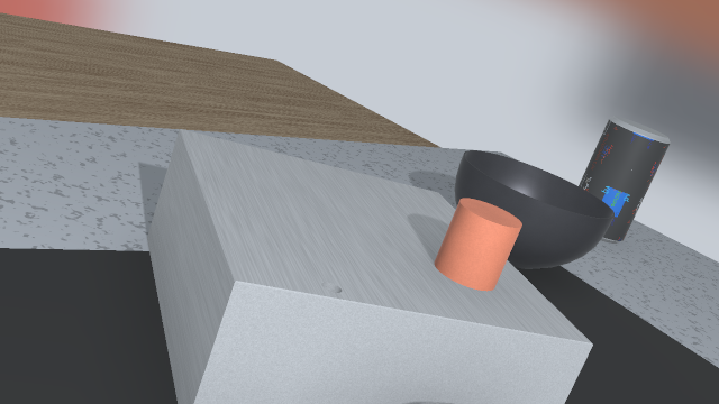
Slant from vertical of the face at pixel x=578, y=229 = 4°
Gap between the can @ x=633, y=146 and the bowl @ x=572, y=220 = 134 mm
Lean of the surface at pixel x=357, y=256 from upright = 90°
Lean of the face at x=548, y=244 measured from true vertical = 21°
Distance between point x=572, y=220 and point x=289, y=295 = 362 mm
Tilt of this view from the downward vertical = 73°
